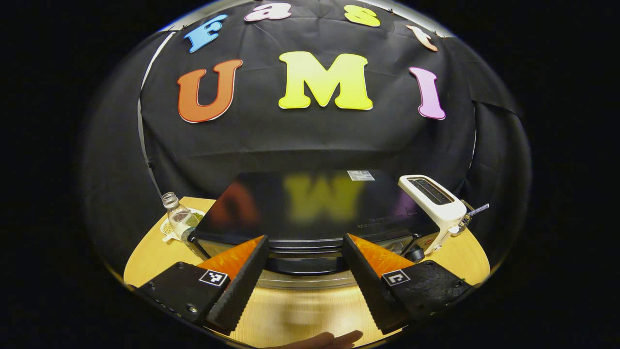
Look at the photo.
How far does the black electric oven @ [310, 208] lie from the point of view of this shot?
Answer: 18.5 cm from the camera.
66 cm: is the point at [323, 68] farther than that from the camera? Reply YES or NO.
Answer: NO
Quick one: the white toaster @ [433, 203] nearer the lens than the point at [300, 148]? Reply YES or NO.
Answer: YES
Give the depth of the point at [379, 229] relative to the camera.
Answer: 14.5 cm from the camera.
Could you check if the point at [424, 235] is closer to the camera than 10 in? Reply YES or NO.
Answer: YES
